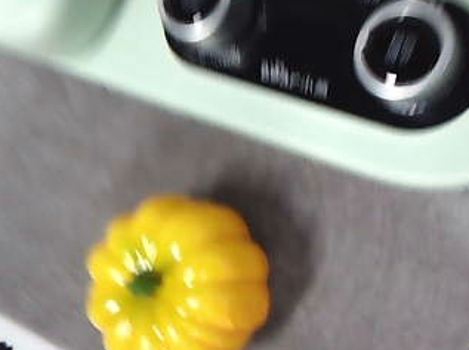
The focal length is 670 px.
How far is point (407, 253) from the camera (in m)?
0.286
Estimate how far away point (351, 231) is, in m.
0.298
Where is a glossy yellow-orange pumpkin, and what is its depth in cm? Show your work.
Pixel: (179, 294)
Endpoints: (103, 333), (253, 242)
Span in the image = √((253 − 103)² + (333 − 242)²) = 175 px
Physical span ≈ 7.8 cm
Distance = focal length × physical span / span in the image = 670 × 7.8 / 175 = 29.9 cm
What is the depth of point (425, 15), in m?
0.217
